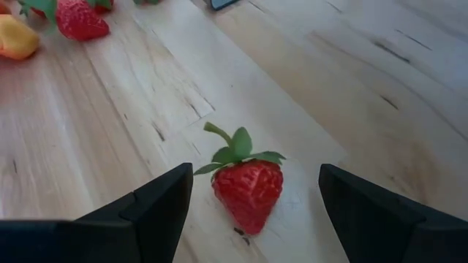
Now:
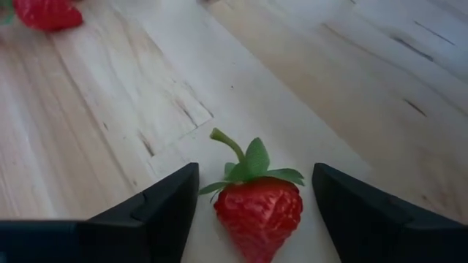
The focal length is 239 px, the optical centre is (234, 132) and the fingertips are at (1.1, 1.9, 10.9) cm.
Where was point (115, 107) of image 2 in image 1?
[134, 101]
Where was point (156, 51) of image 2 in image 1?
[168, 56]
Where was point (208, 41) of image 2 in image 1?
[213, 48]
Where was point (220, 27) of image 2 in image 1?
[224, 36]
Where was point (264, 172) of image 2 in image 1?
[249, 155]
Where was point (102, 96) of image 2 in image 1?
[123, 92]
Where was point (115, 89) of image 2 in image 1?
[134, 87]
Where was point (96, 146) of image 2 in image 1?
[118, 132]
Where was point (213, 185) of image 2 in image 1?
[211, 164]
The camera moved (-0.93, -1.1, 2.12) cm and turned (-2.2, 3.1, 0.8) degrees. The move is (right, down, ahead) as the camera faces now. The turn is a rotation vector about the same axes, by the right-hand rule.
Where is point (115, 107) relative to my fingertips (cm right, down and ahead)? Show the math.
Same point in image 1: (134, 101)
Lens distortion: small
Without the rotation = (134, 101) rotated by (2.2, -3.1, -0.8) degrees = (117, 92)
Parallax in y = 92 - 107 = -15 px
Pixels from centre = 92 - 132 = -40 px
Depth = (focal length * move down - pixels from centre * move ahead) / parallax = (239 * (-1.1) - (-40) * 2.12) / (-15) = (-262.9 - (-84.8)) / (-15) = -178.1 / (-15) = 11.9 cm
Right of the camera = (x - centre x) * depth / focal length = (115 - 234) * 11.9 / 239 = -5.9 cm
Down from the camera = (y - centre y) * depth / focal length = (107 - 132) * 11.9 / 239 = -1.2 cm
From the fingertips = (right, down, depth) - fingertips = (-5.9, -1.2, 11.9) - (1.1, 1.9, 10.9) = (-7.0, -3.1, 1.0) cm
Between the fingers? no
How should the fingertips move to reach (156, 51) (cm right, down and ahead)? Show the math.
Same point in image 1: (168, 56)
Lens distortion: small
Without the rotation = (168, 56) rotated by (2.2, -3.1, -0.8) degrees = (152, 45)
Parallax in y = 45 - 51 = -6 px, too small to triangulate
Depth ~ 14.3 cm
Right of the camera = (x - centre x) * depth / focal length = (156 - 234) * 14.3 / 239 = -4.7 cm
Down from the camera = (y - centre y) * depth / focal length = (51 - 132) * 14.3 / 239 = -4.8 cm
From the fingertips = (right, down, depth) - fingertips = (-4.7, -4.8, 14.3) - (1.1, 1.9, 10.9) = (-5.8, -6.7, 3.4) cm
Between the fingers? no
